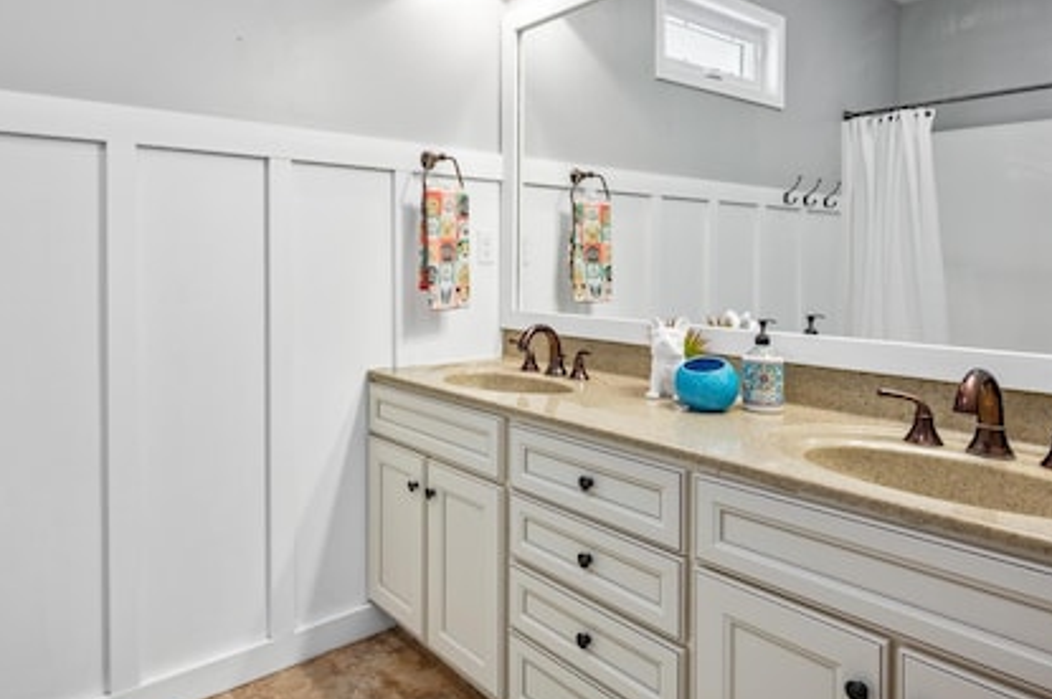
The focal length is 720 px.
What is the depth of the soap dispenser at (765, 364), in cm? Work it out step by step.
Opposite edges: (763, 318), (762, 411)
True span ≈ 21.8 cm
Span in pixels = √((763 - 762)² + (411 - 318)²) = 93 px
Depth = focal length × true span / span in pixels = 720 × 21.8 / 93 = 168.8 cm
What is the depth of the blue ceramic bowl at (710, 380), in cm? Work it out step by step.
Opposite edges: (673, 384), (740, 384)
True span ≈ 15.5 cm
Span in pixels = 740 - 673 = 67 px
Depth = focal length × true span / span in pixels = 720 × 15.5 / 67 = 166.6 cm
